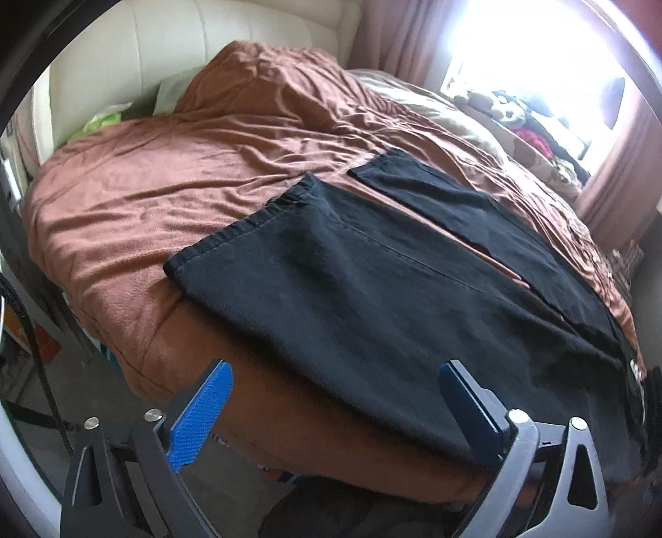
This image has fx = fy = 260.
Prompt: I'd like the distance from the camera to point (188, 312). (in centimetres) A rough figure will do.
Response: about 15 cm

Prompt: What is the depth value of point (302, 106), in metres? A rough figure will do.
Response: about 0.42 m

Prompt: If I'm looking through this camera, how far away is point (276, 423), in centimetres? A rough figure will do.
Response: about 13 cm

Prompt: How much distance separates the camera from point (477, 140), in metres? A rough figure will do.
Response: about 0.75 m

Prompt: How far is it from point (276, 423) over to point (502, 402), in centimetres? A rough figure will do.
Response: about 17 cm

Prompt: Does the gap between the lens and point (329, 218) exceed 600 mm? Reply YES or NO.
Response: NO

